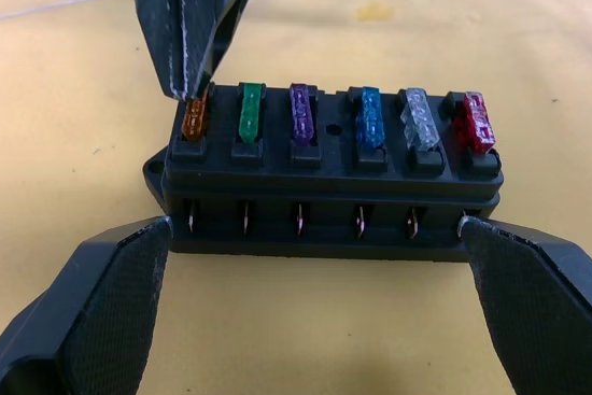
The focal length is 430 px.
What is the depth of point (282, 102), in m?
0.130
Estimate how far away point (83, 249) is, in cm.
7.4
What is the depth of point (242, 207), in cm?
12.2
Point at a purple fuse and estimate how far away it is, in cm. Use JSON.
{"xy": [302, 120], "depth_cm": 11.7}
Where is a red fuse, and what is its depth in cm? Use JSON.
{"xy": [473, 127], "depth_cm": 11.7}
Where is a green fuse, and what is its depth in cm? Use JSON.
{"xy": [248, 130], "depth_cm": 11.4}
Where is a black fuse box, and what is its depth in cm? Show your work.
Location: (267, 197)
Opposite edges: (144, 166), (502, 177)
Size in the image = sqrt((502 - 144)**2 + (177 - 166)**2) = 358 px
True size ~ 10.7 cm
Distance = focal length * true size / size in the image = 430 * 10.7 / 358 = 12.9 cm
